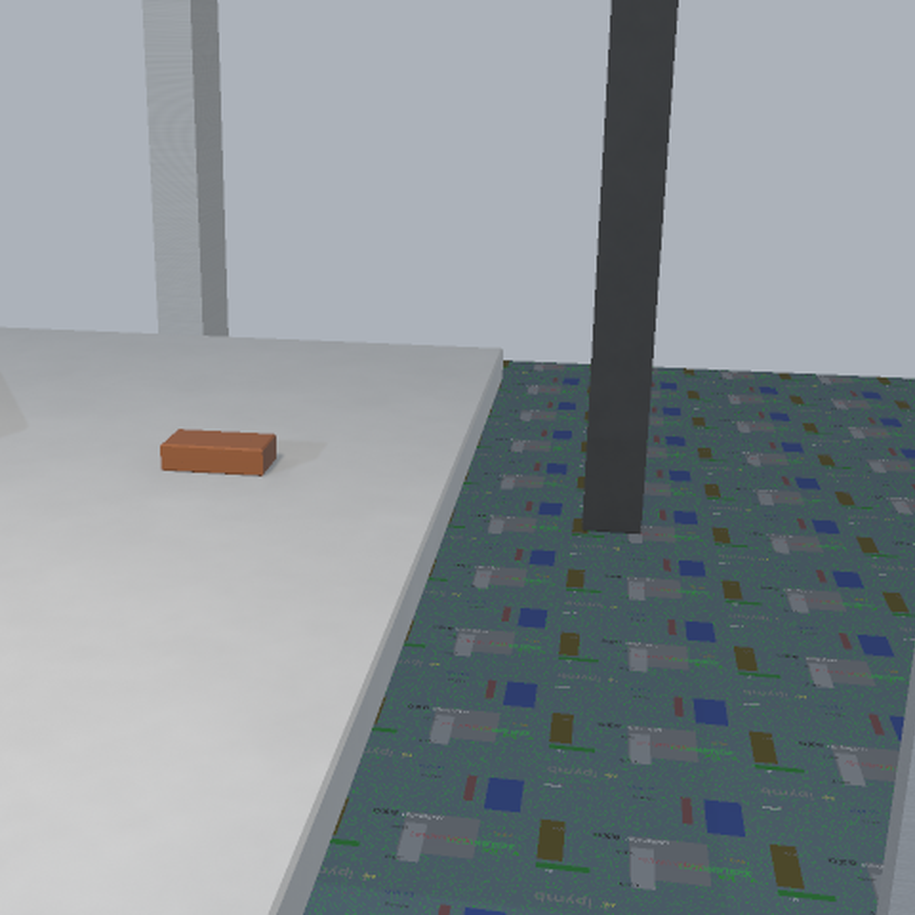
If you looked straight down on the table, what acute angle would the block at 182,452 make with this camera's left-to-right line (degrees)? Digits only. 6
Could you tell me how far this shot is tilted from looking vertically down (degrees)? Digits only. 72
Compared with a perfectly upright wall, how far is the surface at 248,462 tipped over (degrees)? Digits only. 0
